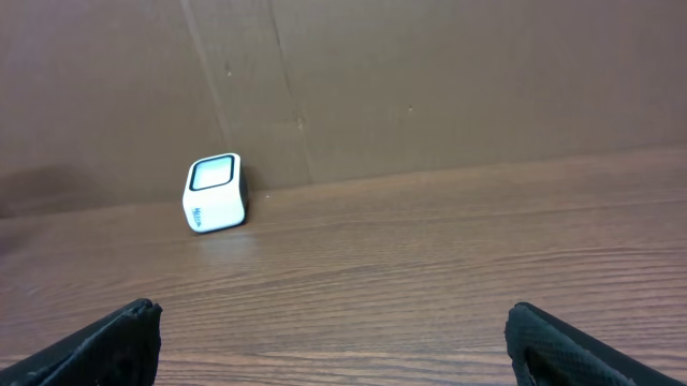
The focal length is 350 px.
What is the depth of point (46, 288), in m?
0.491
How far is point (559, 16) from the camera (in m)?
0.484
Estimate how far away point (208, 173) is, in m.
0.576
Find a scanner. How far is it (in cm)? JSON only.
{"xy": [216, 193], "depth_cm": 53.7}
